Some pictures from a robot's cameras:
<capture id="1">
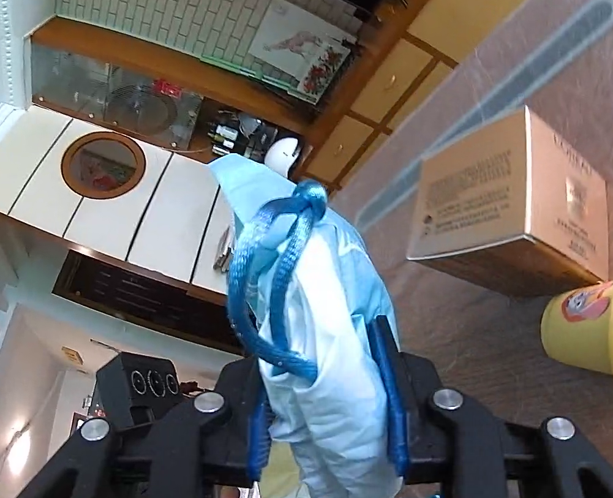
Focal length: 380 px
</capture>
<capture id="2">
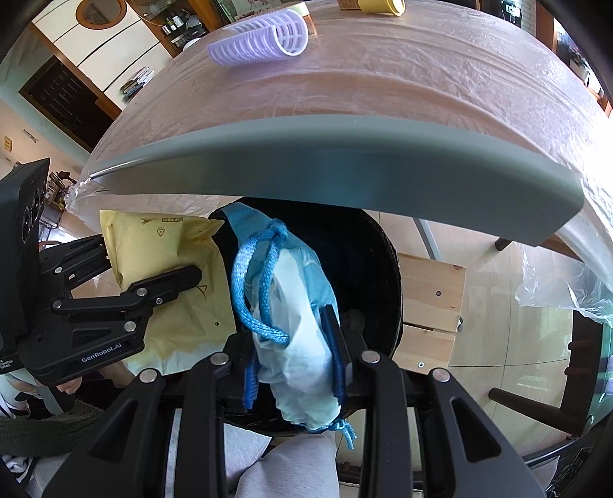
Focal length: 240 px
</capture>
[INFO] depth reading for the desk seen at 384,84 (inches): 3
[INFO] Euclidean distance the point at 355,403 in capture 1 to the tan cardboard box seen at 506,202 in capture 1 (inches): 3
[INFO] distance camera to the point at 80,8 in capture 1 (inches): 65
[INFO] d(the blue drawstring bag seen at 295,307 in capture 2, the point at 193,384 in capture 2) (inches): 2
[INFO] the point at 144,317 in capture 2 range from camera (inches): 4
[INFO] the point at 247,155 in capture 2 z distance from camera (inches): 3
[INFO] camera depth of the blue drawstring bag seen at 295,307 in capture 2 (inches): 3
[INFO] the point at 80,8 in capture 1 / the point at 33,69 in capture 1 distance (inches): 20
